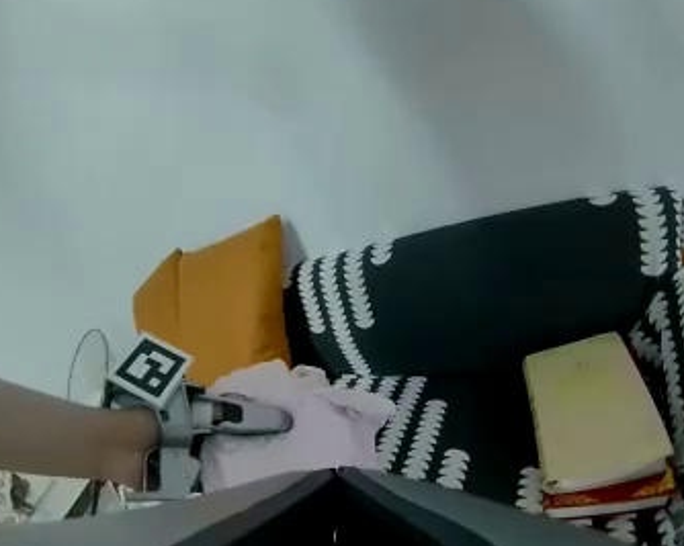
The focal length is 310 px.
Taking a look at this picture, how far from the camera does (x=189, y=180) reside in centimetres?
86.0

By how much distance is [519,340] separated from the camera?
23.40 inches

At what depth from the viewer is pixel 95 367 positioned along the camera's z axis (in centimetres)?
162.2

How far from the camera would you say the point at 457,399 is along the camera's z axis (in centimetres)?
66.2

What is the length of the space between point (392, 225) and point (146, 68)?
779 mm

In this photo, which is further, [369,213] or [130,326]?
[130,326]

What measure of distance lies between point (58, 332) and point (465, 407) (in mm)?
2615

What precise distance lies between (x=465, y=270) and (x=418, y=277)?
0.11 meters

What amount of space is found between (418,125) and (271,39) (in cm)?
35.2

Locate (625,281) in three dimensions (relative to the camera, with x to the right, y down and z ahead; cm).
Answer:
(50.7, -0.4, 44.3)

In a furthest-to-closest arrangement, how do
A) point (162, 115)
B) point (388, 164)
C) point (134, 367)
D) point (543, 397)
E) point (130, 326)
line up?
point (130, 326) > point (162, 115) > point (388, 164) > point (543, 397) > point (134, 367)

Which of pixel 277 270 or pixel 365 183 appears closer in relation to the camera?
pixel 365 183

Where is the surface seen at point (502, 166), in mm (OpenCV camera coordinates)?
(300, -209, 546)

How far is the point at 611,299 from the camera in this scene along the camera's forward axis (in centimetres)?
46.3

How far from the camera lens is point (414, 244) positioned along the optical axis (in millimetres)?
684

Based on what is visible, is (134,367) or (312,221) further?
(312,221)

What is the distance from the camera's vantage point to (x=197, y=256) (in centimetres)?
95.0

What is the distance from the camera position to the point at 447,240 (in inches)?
25.13

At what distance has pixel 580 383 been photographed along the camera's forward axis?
42.5 cm

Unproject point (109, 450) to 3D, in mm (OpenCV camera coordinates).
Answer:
(-221, 158, 219)

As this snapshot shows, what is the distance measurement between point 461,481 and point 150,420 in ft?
1.79

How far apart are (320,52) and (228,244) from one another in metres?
0.54

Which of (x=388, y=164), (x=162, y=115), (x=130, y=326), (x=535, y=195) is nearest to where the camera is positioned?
(x=535, y=195)
